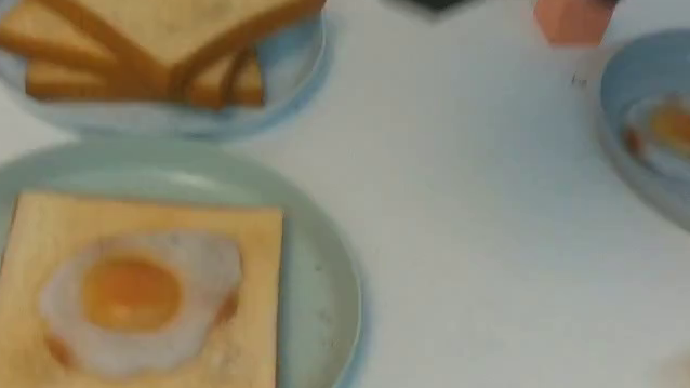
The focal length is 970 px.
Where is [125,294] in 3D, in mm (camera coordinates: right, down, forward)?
(-88, 41, 398)

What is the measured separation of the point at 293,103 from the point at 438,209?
0.10m

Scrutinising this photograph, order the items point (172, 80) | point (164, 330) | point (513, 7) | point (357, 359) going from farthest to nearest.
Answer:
point (513, 7) → point (172, 80) → point (357, 359) → point (164, 330)

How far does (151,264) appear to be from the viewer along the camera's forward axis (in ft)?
1.34

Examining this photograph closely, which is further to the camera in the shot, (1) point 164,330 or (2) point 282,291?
(2) point 282,291

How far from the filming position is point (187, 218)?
431mm

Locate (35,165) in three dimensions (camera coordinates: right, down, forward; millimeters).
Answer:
(-146, -13, 469)

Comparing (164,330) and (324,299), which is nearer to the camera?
(164,330)

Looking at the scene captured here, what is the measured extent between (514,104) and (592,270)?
130 mm

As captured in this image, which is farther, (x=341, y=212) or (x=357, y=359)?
(x=341, y=212)

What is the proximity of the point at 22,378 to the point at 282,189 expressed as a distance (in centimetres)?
16.5

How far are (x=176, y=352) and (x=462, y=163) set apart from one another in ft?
0.70

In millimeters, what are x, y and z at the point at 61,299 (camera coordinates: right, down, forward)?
(-112, 42, 391)

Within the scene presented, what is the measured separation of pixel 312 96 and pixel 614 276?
0.20 metres

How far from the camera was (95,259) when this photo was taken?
15.92 inches

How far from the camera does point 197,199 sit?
0.48 m

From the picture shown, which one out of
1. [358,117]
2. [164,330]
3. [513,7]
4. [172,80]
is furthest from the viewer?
[513,7]

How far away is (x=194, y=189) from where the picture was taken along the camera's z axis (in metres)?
0.48

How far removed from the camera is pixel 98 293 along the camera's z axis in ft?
1.30

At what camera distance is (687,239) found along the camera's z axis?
519 mm

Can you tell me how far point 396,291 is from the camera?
0.47 metres

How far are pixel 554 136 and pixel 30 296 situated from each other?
1.013 feet

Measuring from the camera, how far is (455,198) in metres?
0.52
